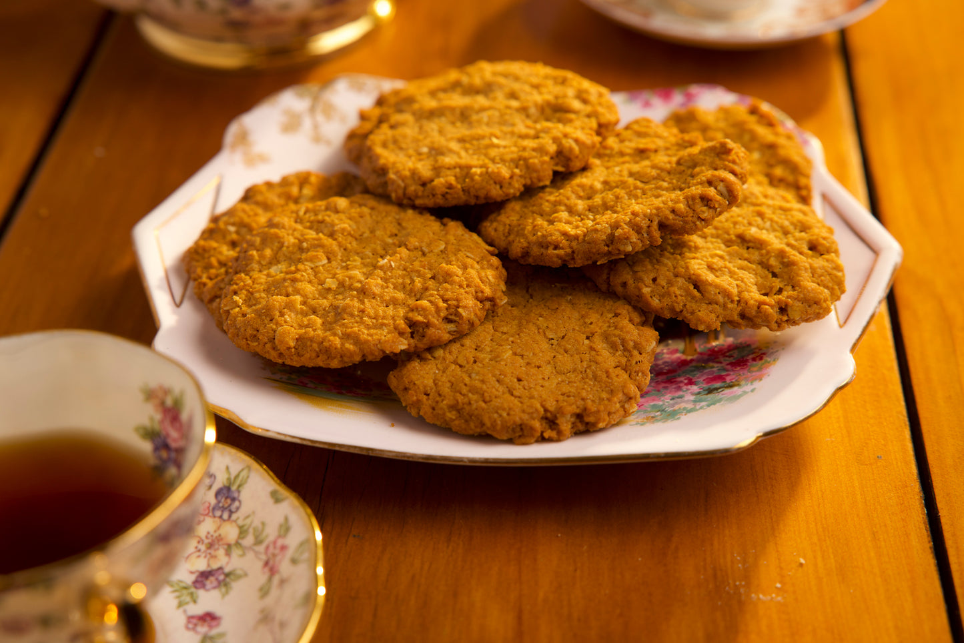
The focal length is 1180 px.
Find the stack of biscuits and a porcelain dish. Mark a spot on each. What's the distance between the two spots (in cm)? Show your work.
Stack of biscuits: at (522, 249), depth ~ 36.3 cm
Porcelain dish: at (370, 409), depth ~ 35.0 cm
Offset across the image ~ 6.6 cm
Depth offset = 36.3 - 35.0 = 1.3 cm
Total distance = sqrt(offset across the image**2 + depth offset**2) = sqrt(6.6**2 + 1.3**2) = 6.7 cm
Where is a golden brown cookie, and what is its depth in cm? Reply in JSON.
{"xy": [357, 283], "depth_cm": 36.0}
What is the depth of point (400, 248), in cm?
37.0
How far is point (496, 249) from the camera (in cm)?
37.1
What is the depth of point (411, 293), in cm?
35.7
